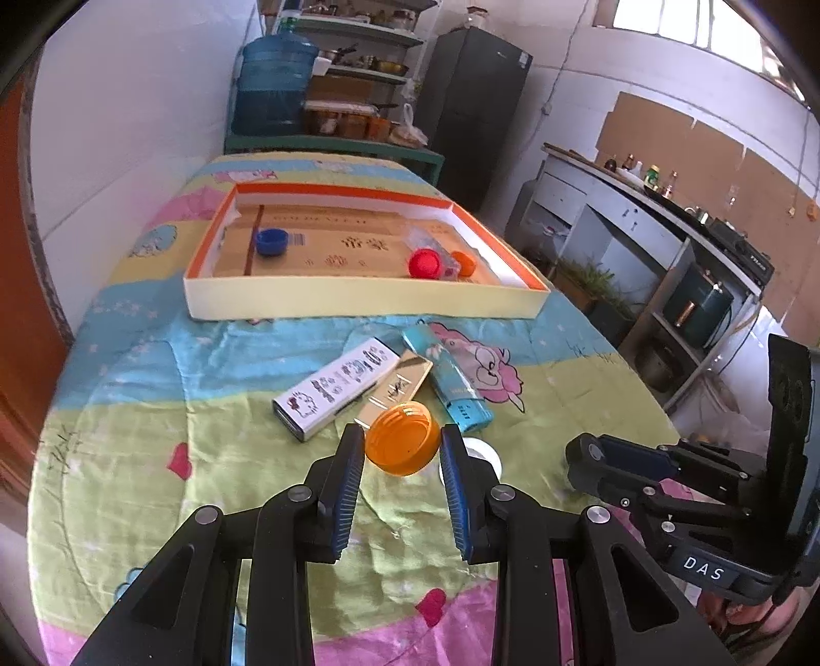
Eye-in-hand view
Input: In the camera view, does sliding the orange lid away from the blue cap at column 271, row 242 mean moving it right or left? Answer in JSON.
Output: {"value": "right"}
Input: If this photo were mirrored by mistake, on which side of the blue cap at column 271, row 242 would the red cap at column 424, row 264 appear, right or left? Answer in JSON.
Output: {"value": "left"}
